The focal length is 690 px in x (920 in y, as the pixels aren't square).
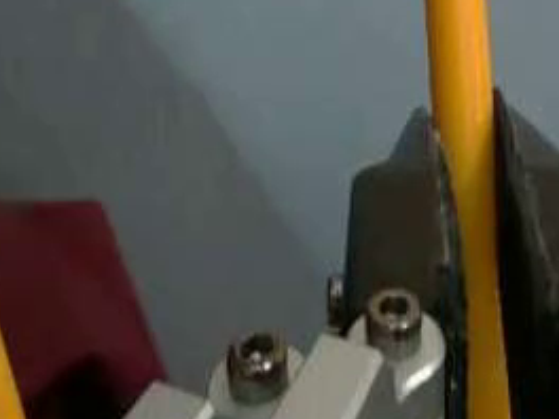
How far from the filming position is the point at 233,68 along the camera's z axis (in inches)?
23.30

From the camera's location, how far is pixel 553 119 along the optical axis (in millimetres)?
491

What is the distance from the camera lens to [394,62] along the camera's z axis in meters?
0.53

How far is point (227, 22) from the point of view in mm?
584

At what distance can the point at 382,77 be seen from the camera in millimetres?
540

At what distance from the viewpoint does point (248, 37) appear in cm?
58.0

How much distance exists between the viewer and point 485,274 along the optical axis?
4.49 inches
